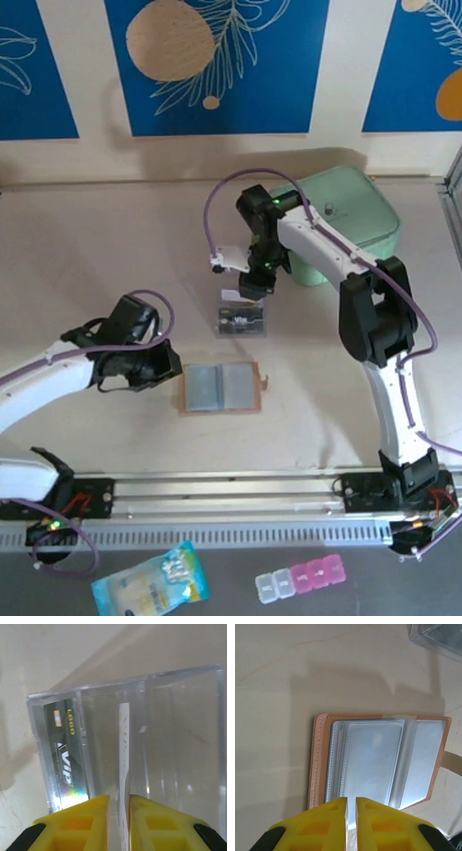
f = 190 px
Getting the TCP in line with the dark credit card at pixel 63,756 takes 3.8 cm left and 0.3 cm up.
In the gripper's forward direction, the gap from the tips to the dark credit card at pixel 63,756 measures 3.9 cm.
